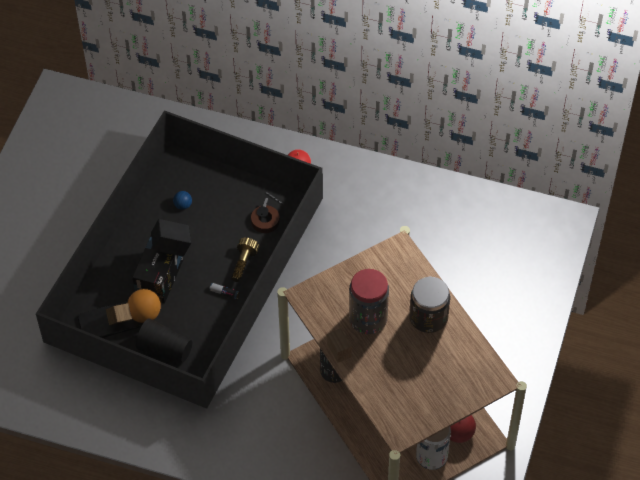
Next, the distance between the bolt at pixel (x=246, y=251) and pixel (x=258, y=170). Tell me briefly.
Best guess: 0.23 m.
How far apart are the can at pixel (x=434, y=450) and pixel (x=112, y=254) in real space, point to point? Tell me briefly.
Around 0.89 m.
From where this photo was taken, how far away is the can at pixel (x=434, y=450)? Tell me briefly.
3.60 m or so.
